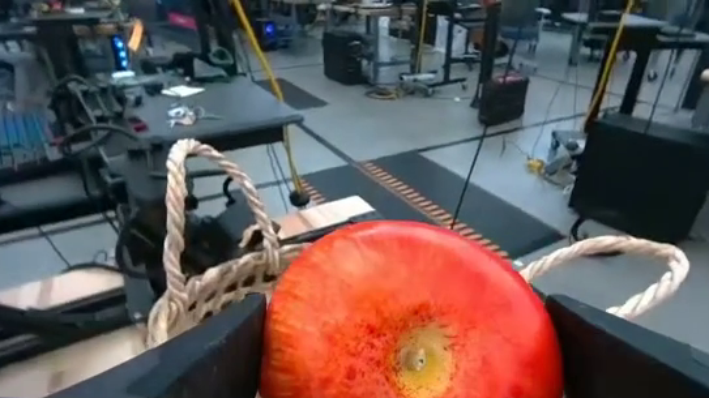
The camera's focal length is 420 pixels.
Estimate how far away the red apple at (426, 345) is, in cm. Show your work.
Actual size ≈ 6.4 cm
Edge pixels: (265, 345), (558, 345)
Size in the image = 558 - 265 = 293 px
Depth = focal length × actual size / size in the image = 420 × 6.4 / 293 = 9.2 cm
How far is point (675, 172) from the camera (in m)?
2.065
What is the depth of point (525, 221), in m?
2.518
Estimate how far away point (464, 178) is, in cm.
302.0
